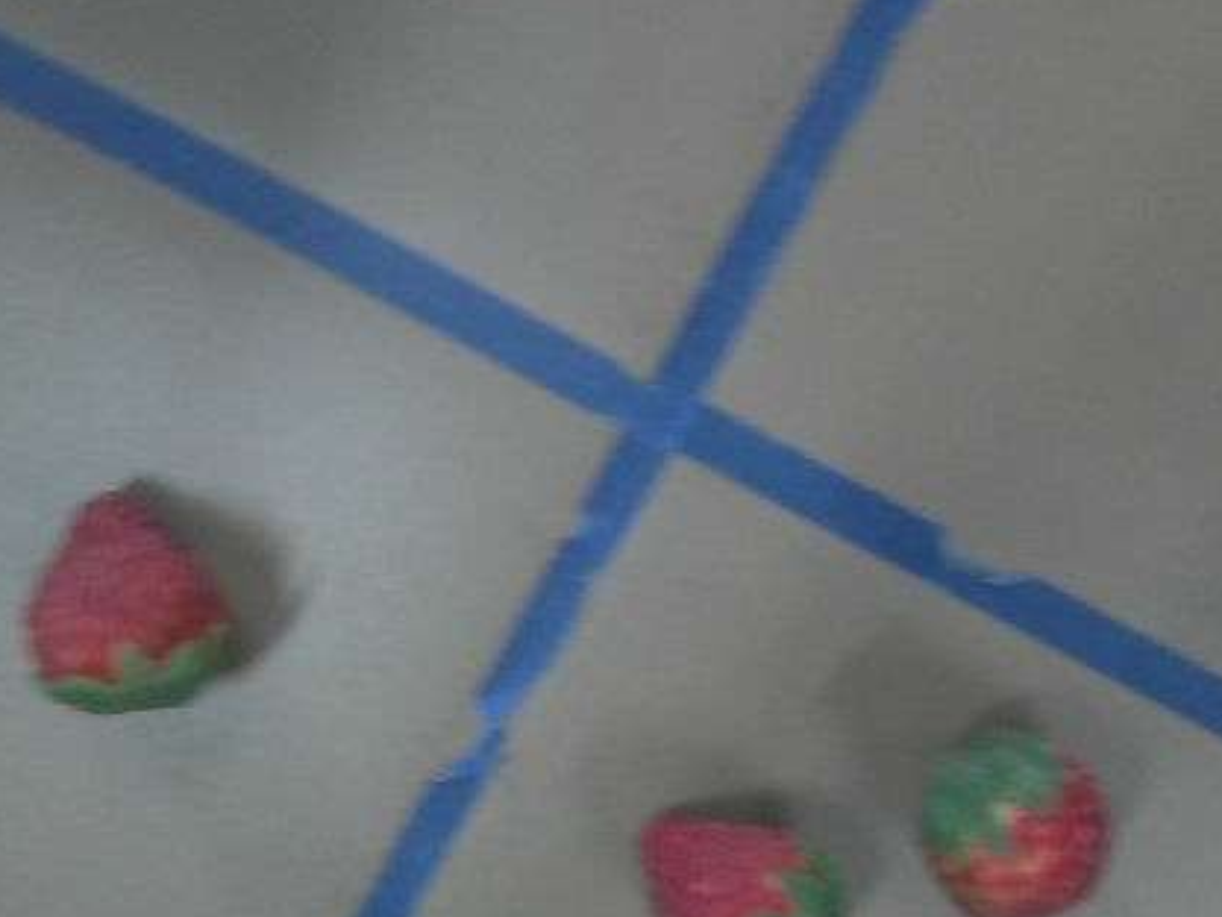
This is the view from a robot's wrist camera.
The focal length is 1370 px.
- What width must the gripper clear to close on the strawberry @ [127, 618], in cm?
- 3.1 cm
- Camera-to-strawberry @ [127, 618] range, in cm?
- 21.4 cm
